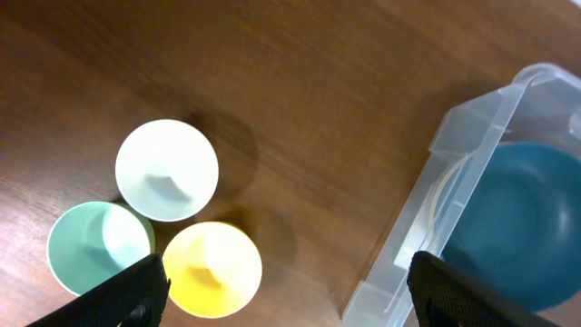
**Question:** Not the length, the width: how wide is the white bowl @ (x=166, y=164)? Reply in plain English.
**Answer:** Around 121 mm across.

**Question:** Tell me how far into the scene the blue bowl @ (x=513, y=246) sits, measured from the camera. Reply in plain English.
**Answer:** 397 mm.

